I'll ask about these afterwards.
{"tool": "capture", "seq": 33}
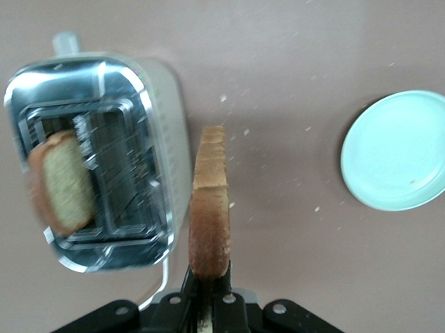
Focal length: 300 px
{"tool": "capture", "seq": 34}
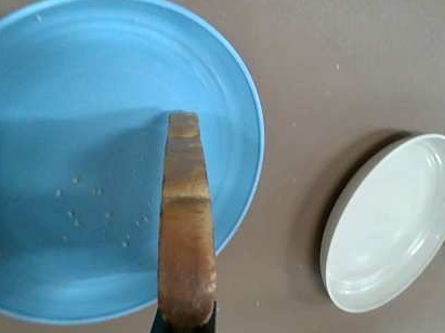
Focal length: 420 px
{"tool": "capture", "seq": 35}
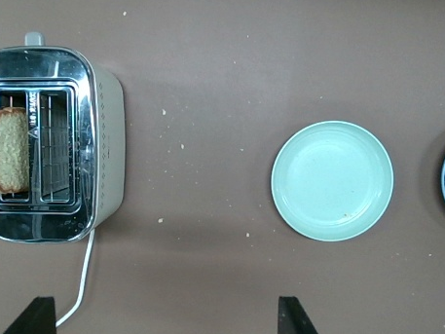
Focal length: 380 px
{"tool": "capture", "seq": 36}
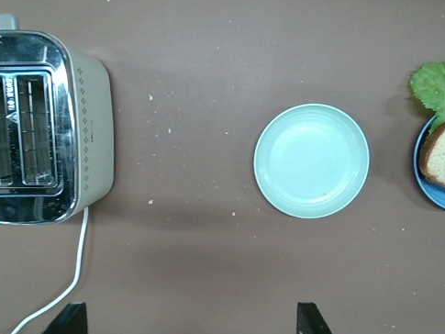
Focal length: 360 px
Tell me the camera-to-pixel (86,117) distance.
0.484 m
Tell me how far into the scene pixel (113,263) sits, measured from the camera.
0.658 m
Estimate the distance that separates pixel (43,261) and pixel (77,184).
0.287 m
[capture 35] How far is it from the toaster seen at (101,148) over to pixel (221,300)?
0.354 m
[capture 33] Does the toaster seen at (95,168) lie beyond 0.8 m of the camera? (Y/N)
N
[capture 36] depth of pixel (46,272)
0.659 m
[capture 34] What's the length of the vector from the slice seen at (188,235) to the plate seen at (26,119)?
0.136 m
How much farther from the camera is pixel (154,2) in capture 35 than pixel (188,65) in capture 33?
0.158 m
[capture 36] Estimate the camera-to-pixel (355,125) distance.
0.614 m
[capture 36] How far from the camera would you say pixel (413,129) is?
0.635 m
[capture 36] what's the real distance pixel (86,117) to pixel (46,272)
0.352 m
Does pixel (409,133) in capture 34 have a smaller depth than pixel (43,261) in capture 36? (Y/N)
Y
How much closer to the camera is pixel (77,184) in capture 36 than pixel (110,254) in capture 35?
0.187 m
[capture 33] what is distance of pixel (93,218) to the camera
0.349 m
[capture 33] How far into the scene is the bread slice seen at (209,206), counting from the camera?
0.133 m
